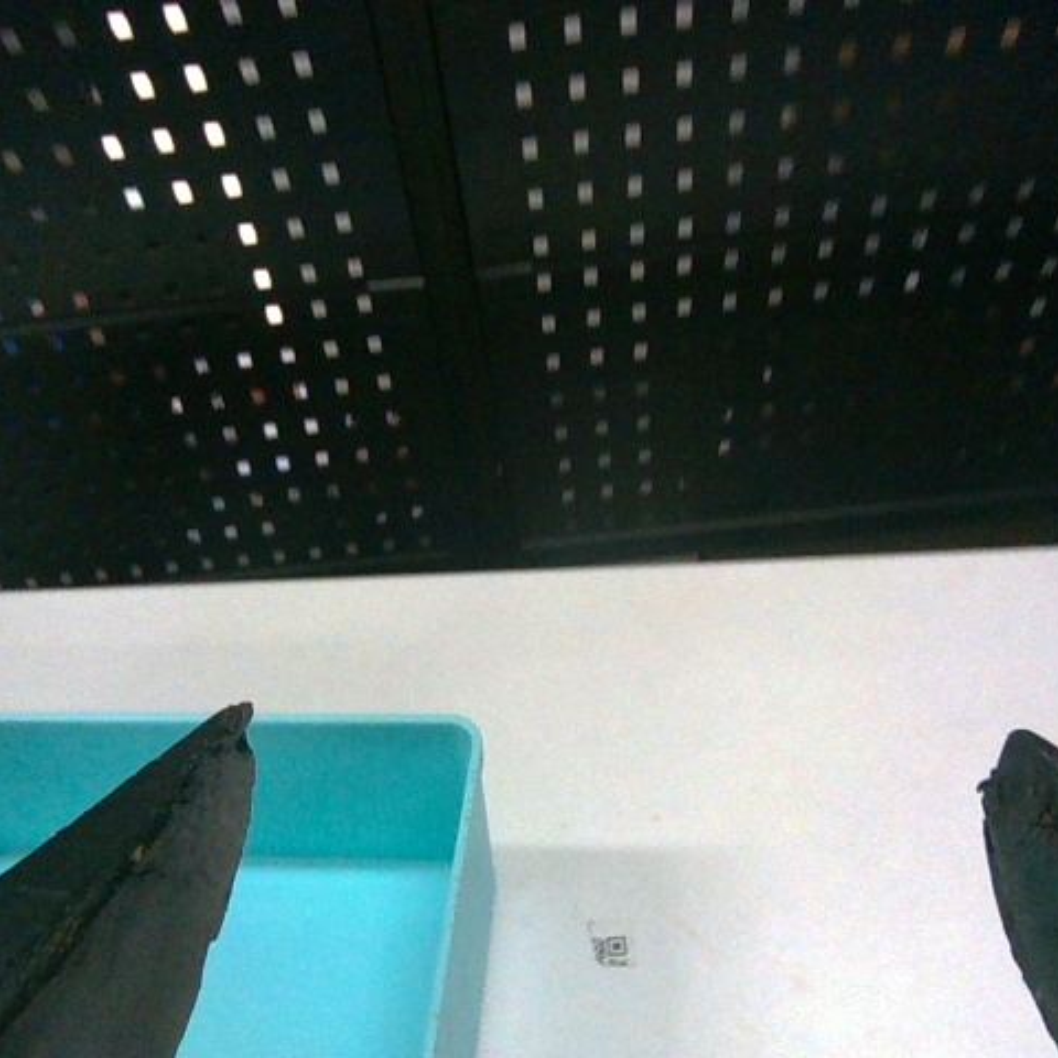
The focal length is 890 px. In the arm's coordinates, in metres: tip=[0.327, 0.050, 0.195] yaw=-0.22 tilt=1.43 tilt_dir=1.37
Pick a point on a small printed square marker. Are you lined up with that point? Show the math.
Small printed square marker: at (609, 948)
Spot straight below the gripper: below the picture
Error right in the picture ≈ -0.022 m
Error up in the picture ≈ 0.120 m
Picture right, in the arm's axes = (cos(yaw), sin(yaw)) = (cos(-0.22), sin(-0.22)) = (0.976, -0.218)
Picture up, in the arm's axes = (-sin(yaw), cos(yaw)) = (0.218, 0.976)
Move = error right × picture right + error up × picture up = -0.022 × (0.976, -0.218) + 0.120 × (0.218, 0.976) = (0.005, 0.122) m
New position = tip + move = (0.327, 0.050) + (0.005, 0.122) = (0.332, 0.172) m
Distance to move = √(0.005² + 0.122²) = 0.122 m
Lined up (within 0.02 m)? 0.122 ≥ 0.02, so no
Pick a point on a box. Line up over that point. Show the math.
Box: at (325, 882)
Spot straight below the gripper: below the picture
Error right in the picture ≈ -0.150 m
Error up in the picture ≈ 0.153 m
Picture right, in the arm's axes = (cos(yaw), sin(yaw)) = (cos(-0.22), sin(-0.22)) = (0.976, -0.218)
Picture up, in the arm's axes = (-sin(yaw), cos(yaw)) = (0.218, 0.976)
Move = error right × picture right + error up × picture up = -0.150 × (0.976, -0.218) + 0.153 × (0.218, 0.976) = (-0.113, 0.182) m
New position = tip + move = (0.327, 0.050) + (-0.113, 0.182) = (0.214, 0.232) m
Distance to move = √((-0.113)² + 0.182²) = 0.214 m
Already lined up (within 0.02 m)? 0.214 ≥ 0.02, so no
